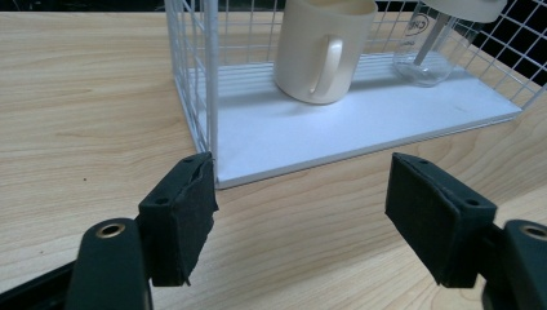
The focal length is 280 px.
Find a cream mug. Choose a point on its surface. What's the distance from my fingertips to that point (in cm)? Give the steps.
Where the fingertips would meet: at (297, 173), depth ≈ 11.4 cm
Cream mug: at (323, 49), depth ≈ 23.7 cm
Forward = object depth - fingertip depth = 23.7 - 11.4 = 12.3 cm
Right of the fingertips ≈ 3.2 cm
Down from the fingertips ≈ -9.7 cm
Total distance = √(forward² + right² + down²) = √(12.3² + 3.2² + (-9.7)²) = 16.0 cm
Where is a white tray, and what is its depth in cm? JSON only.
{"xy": [360, 122], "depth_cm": 28.2}
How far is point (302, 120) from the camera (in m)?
0.27
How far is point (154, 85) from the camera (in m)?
0.29
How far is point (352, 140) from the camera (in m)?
0.26
